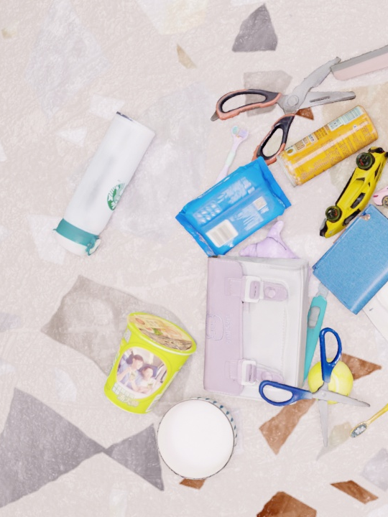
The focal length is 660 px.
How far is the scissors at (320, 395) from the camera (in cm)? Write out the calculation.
Edges: (264, 401), (340, 336)
True size across the line of sight ~ 13.6 cm
Size in pixels = sqrt((340 - 264)**2 + (401 - 336)**2) = 100 px
Depth = focal length * true size / size in pixels = 660 * 13.6 / 100 = 89.8 cm
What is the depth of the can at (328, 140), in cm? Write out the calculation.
Edges: (285, 171), (371, 120)
True size across the line of sight ~ 14.8 cm
Size in pixels = sqrt((371 - 285)**2 + (171 - 120)**2) = 100 px
Depth = focal length * true size / size in pixels = 660 * 14.8 / 100 = 97.7 cm
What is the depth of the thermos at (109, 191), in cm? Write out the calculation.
Edges: (136, 121), (69, 250)
True size across the line of sight ~ 22.5 cm
Size in pixels = sqrt((136 - 69)**2 + (250 - 121)**2) = 145 px
Depth = focal length * true size / size in pixels = 660 * 22.5 / 145 = 102.4 cm
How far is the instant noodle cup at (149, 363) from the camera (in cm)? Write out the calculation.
Edges: (166, 319), (134, 413)
True size across the line of sight ~ 14.8 cm
Size in pixels = sqrt((166 - 134)**2 + (413 - 319)**2) = 99 px
Depth = focal length * true size / size in pixels = 660 * 14.8 / 99 = 98.7 cm
